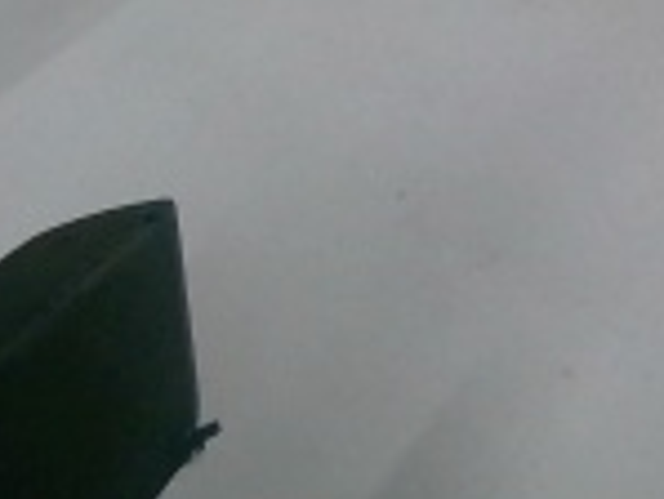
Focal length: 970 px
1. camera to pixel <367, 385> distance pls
5.5 inches
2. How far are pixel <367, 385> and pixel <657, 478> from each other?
1.6 inches
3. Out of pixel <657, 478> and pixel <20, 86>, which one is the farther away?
pixel <20, 86>
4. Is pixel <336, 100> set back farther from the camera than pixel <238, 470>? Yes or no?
yes
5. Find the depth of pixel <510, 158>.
6.2 inches
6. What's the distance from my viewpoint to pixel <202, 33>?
7.0 inches
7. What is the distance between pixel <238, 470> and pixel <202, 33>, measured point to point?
3.2 inches
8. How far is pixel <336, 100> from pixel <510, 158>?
1.2 inches
